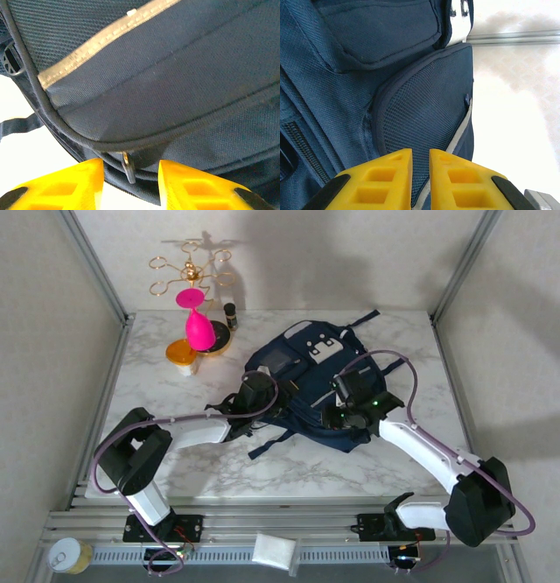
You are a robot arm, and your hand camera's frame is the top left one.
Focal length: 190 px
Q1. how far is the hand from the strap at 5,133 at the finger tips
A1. 0.212 m.

